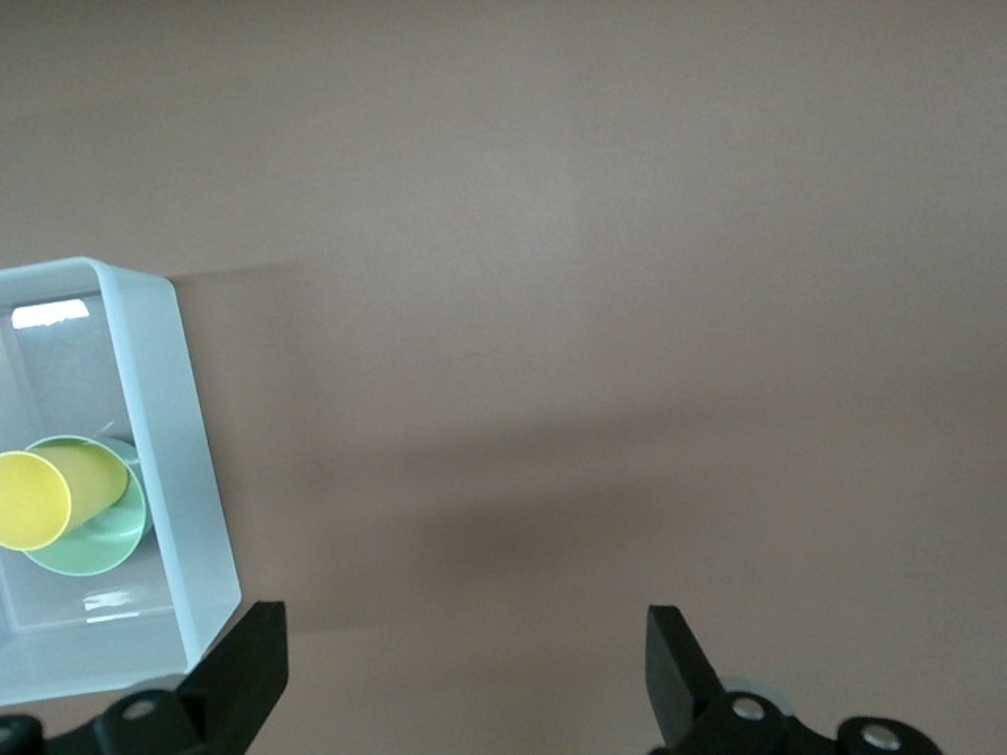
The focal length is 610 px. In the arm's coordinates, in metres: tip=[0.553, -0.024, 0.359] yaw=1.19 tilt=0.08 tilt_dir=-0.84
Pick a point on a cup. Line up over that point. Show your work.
Cup: pixel (57, 486)
Spot straight below the gripper: (511, 389)
Gap right in the picture ≈ -0.346 m
Gap up in the picture ≈ -0.057 m
Picture right, in the arm's axes = (cos(yaw), sin(yaw)) = (cos(1.19), sin(1.19)) = (0.372, 0.928)
Picture up, in the arm's axes = (-sin(yaw), cos(yaw)) = (-0.928, 0.372)
Move = gap right * picture right + gap up * picture up = -0.346 * (0.372, 0.928) + (-0.057) * (-0.928, 0.372) = (-0.076, -0.342) m
New position = tip + move = (0.553, -0.024) + (-0.076, -0.342) = (0.477, -0.366) m
Length of the move = sqrt((-0.076)^2 + (-0.342)^2) = 0.350 m
Lined up before the move (within 0.02 m)? 0.350 >= 0.02, so no
